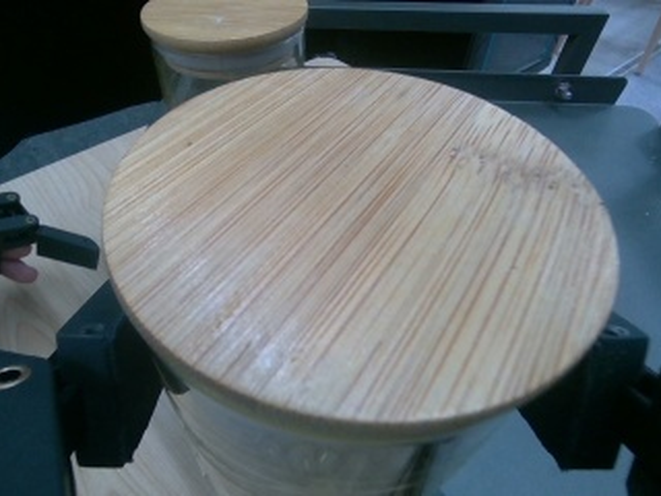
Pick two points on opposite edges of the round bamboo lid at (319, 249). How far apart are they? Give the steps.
Actual size ≈ 7.0 cm
Opposite edges: (104, 238), (618, 266)
Size in the image = √((618 - 104)² + (266 - 238)²) = 515 px
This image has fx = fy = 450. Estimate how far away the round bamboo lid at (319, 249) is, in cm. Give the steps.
Distance from the camera = focal length × actual size / size in the image = 450 × 7.0 / 515 = 6.1 cm
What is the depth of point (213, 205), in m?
0.07
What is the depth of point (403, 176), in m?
0.07
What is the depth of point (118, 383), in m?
0.07
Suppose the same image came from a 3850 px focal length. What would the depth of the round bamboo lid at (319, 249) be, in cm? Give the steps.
Distance from the camera = focal length × actual size / size in the image = 3850 × 7.0 / 515 = 52.3 cm
